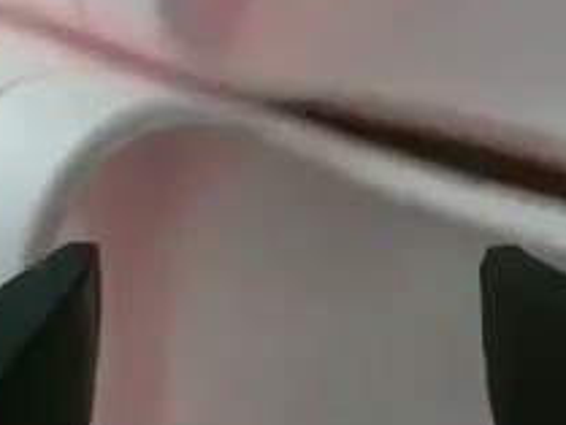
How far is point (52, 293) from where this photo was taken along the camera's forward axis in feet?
0.288

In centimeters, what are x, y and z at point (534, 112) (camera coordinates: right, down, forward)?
(4.8, -2.0, 17.2)

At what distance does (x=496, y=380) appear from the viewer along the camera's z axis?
0.103m

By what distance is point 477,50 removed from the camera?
6.97 inches

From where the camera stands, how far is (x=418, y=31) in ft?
0.598

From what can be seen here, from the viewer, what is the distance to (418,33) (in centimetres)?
18.2

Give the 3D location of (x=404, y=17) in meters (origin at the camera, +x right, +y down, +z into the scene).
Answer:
(0.025, -0.041, 0.184)

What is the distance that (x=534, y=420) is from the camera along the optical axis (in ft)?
0.309

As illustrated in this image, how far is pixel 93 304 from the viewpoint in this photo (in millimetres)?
97

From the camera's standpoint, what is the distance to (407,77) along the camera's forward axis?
182 mm

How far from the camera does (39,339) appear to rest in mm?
78

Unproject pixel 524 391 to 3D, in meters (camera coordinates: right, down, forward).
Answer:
(0.025, 0.019, 0.096)
